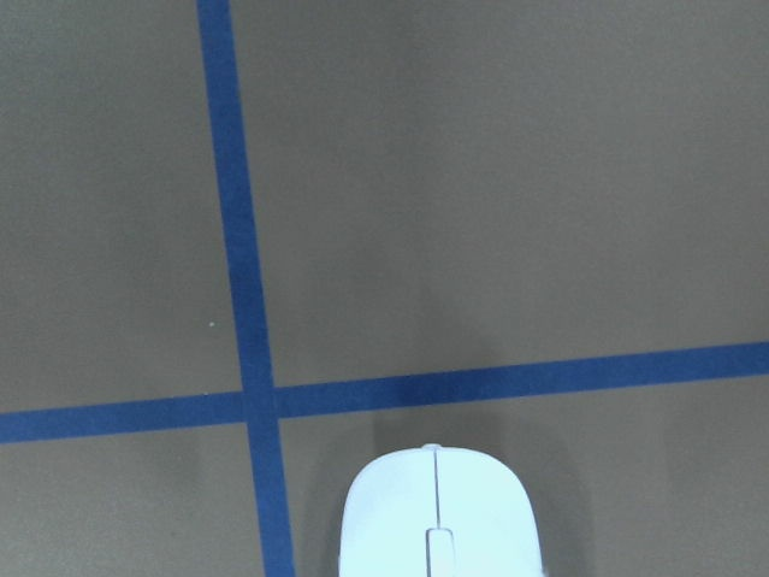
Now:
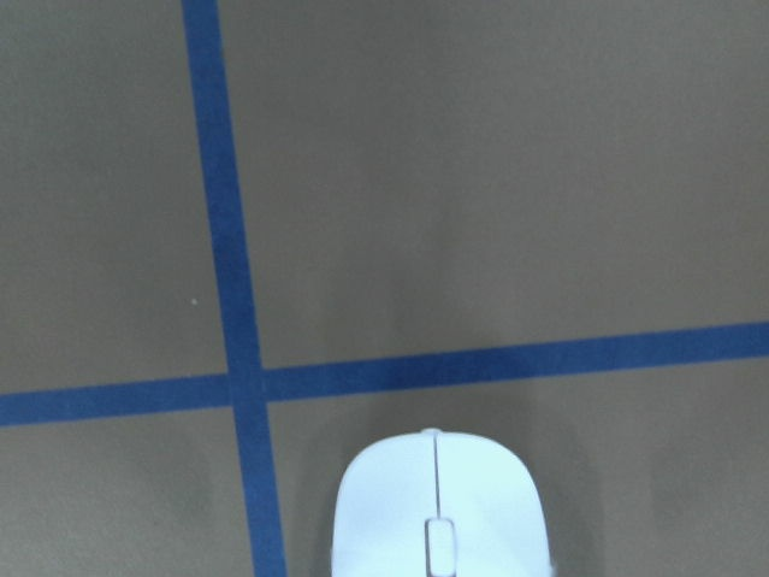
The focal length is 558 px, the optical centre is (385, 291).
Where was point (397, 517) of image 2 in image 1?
[400, 525]
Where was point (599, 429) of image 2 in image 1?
[588, 444]
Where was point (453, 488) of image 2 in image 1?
[451, 498]
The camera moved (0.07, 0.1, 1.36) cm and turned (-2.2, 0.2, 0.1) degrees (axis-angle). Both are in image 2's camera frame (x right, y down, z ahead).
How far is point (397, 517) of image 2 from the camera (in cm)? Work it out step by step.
Match in image 1: (400, 525)
Lens distortion: small
With the camera's turn undone = (400, 525) rotated by (2.2, -0.2, -0.1) degrees = (398, 500)
Disparity in y = 500 - 517 = -17 px
Pixels from centre = 500 - 291 = 209 px
Depth = (focal length * move down - pixels from centre * move ahead) / disparity = (558 * 0.1 - 209 * 1.36) / (-17) = (55.8 - 284.24) / (-17) = -228.44 / (-17) = 13.4 cm
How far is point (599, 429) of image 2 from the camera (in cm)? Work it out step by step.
Match in image 1: (588, 444)
Lens distortion: small
With the camera's turn undone = (588, 444) rotated by (2.2, -0.2, -0.1) degrees = (584, 421)
Disparity in x = 584 - 599 = -15 px
Pixels from centre = 584 - 385 = 199 px
Depth = (focal length * move right - pixels from centre * move ahead) / disparity = (558 * 0.07 - 199 * 1.36) / (-15) = (39.06 - 270.64) / (-15) = -231.58 / (-15) = 15.4 cm
